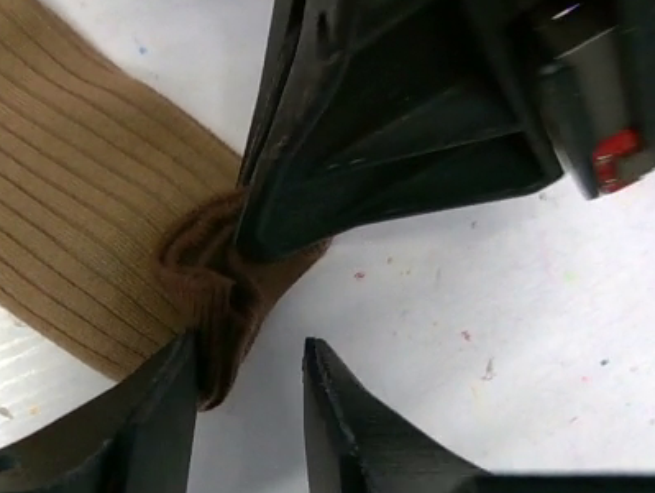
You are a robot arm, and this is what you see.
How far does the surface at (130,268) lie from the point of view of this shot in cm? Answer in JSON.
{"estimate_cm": 17.1}
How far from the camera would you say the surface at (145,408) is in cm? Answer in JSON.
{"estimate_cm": 9.5}
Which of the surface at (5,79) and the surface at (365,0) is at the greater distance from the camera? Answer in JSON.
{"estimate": "surface at (5,79)"}
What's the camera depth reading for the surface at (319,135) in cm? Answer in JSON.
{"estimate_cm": 13.6}
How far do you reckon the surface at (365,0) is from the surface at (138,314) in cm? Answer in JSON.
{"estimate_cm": 10.7}
